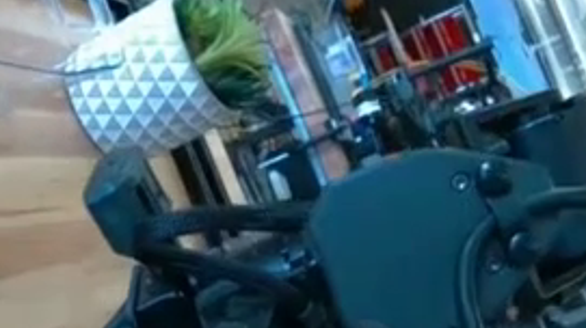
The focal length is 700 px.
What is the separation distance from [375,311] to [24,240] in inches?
14.25

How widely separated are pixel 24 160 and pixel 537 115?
0.399 meters

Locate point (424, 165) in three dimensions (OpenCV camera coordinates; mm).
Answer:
(42, 1, 229)

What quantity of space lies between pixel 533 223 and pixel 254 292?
116 millimetres

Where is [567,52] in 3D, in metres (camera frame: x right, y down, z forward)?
(2.055, -0.823, 5.544)

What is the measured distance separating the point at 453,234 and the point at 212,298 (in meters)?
0.112

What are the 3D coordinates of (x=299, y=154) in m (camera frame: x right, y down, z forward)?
(0.013, -0.023, 1.943)

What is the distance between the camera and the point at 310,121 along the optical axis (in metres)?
1.909

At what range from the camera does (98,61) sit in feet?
2.141

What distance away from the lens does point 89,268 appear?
567 mm

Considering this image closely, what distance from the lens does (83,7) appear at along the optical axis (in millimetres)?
766

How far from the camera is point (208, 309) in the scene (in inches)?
11.39

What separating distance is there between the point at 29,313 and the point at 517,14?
5424 mm

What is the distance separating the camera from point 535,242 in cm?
22.6

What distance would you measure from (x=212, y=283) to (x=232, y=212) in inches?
1.37

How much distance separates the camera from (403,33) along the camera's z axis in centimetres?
521.6

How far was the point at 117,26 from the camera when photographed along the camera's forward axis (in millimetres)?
669

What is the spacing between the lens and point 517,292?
24.3cm
